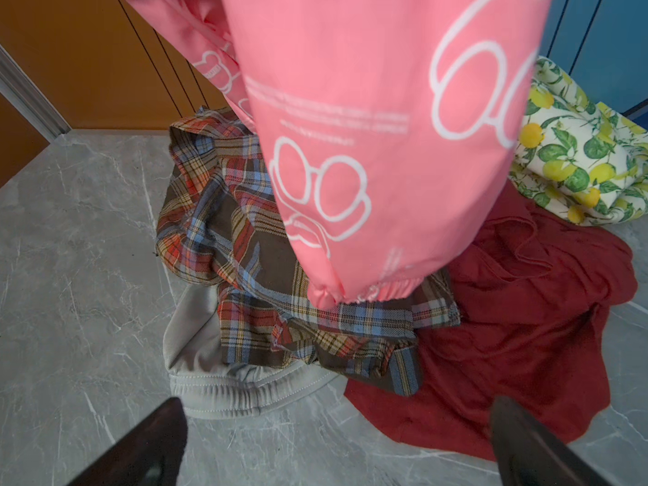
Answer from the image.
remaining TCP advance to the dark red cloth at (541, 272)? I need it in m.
0.171

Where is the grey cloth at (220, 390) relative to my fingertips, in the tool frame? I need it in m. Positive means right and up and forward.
(-0.103, -0.153, 0.129)

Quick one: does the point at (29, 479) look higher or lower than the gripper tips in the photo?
Lower.

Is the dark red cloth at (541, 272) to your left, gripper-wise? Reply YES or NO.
NO.

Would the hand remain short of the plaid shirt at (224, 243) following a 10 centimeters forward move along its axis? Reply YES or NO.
YES.

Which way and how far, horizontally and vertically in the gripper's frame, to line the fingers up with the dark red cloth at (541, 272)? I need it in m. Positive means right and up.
(0.187, -0.064)

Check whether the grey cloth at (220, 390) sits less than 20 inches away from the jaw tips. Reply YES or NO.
YES.

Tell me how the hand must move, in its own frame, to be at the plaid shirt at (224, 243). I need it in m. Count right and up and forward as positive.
(-0.118, -0.066, 0.230)

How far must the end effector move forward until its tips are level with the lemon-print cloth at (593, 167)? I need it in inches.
8.5

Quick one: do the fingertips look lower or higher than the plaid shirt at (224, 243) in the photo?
Lower.

